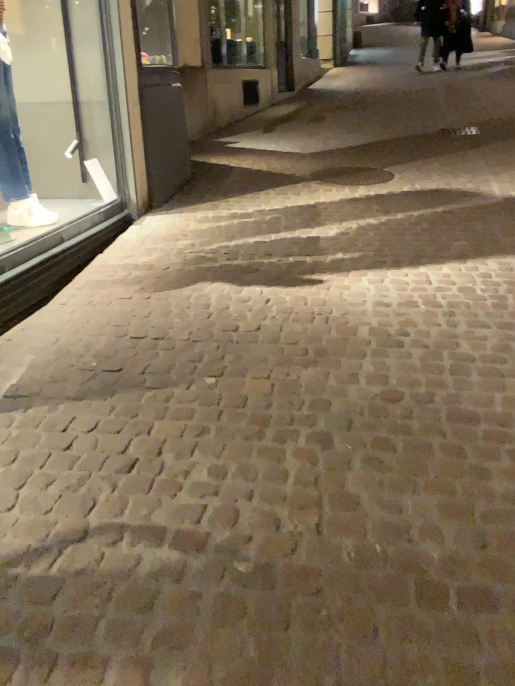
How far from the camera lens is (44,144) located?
4.26 meters

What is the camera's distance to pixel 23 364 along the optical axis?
118 inches

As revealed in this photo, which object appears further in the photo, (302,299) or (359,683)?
(302,299)

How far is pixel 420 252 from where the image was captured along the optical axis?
4111mm

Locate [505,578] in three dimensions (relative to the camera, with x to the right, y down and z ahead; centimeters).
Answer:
(61, 58, 178)

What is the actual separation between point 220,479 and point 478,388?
41.8 inches

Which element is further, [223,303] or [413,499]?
[223,303]

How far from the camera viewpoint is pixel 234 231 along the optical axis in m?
4.58

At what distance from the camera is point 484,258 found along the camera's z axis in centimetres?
394

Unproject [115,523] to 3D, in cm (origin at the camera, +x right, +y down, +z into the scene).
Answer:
(-40, 51, 204)

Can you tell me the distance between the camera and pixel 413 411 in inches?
99.3

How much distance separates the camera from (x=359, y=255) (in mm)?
4098

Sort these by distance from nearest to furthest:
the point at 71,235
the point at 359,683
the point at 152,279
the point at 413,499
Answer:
the point at 359,683 < the point at 413,499 < the point at 152,279 < the point at 71,235

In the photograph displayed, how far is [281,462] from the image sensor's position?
2.28 metres

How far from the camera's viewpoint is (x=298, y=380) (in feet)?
9.03

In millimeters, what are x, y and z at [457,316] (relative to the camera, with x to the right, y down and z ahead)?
(914, -120, 3250)

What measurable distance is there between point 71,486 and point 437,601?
3.69 ft

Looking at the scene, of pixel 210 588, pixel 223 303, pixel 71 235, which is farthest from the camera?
pixel 71 235

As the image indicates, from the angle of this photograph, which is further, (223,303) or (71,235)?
(71,235)

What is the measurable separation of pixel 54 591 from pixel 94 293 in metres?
2.11

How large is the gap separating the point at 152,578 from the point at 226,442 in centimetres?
64

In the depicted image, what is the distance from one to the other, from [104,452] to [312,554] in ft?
2.72

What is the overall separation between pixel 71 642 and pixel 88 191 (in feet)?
12.2
